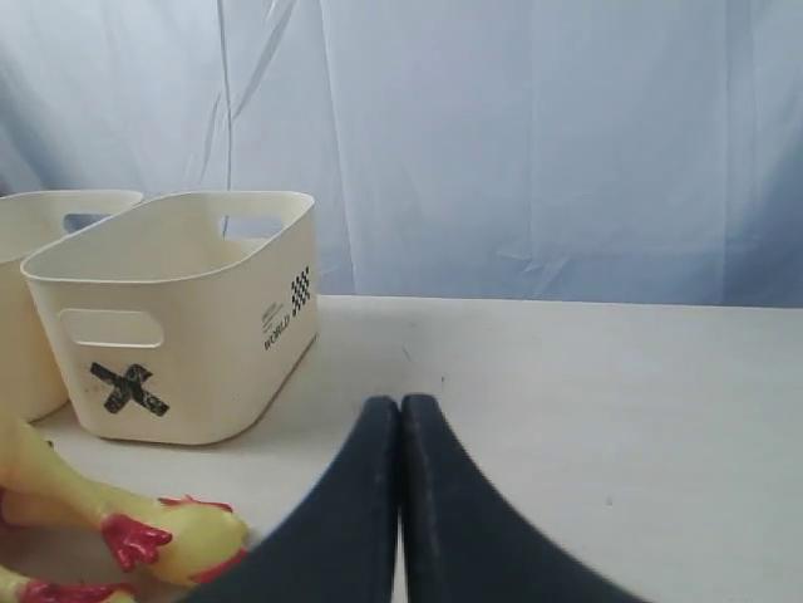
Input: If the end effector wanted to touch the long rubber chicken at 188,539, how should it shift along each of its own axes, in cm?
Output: left by 11.2 cm, down by 18.1 cm and forward by 16.7 cm
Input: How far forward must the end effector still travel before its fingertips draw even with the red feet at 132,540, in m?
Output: ~0.151 m
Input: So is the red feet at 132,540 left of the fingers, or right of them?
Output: left
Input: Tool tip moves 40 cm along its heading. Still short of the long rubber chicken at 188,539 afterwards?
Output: no
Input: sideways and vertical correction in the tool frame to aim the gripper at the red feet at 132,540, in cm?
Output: left by 13.4 cm and down by 16.6 cm
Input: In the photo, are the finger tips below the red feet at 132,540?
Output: no
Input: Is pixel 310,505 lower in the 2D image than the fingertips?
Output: yes
